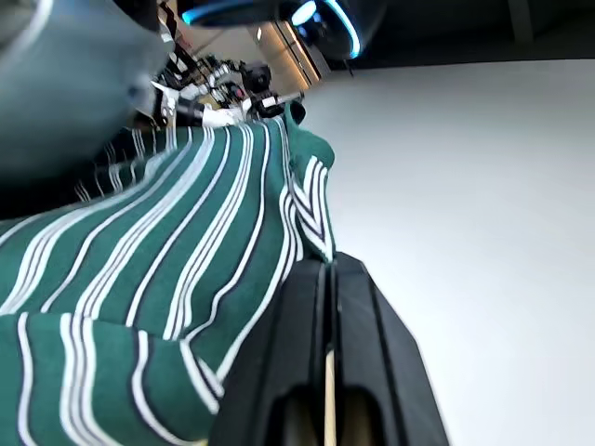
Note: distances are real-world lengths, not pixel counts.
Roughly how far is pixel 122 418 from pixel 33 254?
100mm

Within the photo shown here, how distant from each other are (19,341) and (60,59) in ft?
0.608

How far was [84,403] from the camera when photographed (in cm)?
11.8

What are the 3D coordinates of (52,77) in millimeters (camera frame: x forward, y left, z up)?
(191, 173, 111)

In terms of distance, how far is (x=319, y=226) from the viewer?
0.097 meters

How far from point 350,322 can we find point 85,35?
27.1 cm

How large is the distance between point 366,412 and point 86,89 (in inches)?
11.44

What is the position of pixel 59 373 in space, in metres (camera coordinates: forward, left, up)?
(0.124, 0.108, -0.060)

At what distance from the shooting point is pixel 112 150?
24.4 cm

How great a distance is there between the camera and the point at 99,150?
0.793ft

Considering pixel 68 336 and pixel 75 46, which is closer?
pixel 68 336

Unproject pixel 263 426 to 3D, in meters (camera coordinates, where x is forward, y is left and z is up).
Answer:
(0.051, 0.007, -0.034)

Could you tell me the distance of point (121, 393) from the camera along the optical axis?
0.391ft

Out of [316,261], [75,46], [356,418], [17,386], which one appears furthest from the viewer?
[75,46]

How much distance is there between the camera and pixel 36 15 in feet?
0.558

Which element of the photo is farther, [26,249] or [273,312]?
[26,249]

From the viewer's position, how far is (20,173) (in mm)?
211

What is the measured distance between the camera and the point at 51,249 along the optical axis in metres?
0.150

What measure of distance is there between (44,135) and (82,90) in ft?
0.149

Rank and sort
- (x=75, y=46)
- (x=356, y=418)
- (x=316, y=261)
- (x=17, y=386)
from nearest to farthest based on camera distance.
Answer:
1. (x=356, y=418)
2. (x=316, y=261)
3. (x=17, y=386)
4. (x=75, y=46)

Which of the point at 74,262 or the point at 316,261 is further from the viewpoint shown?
the point at 74,262

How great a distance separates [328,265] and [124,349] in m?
0.106

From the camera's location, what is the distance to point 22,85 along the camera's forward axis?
0.581ft
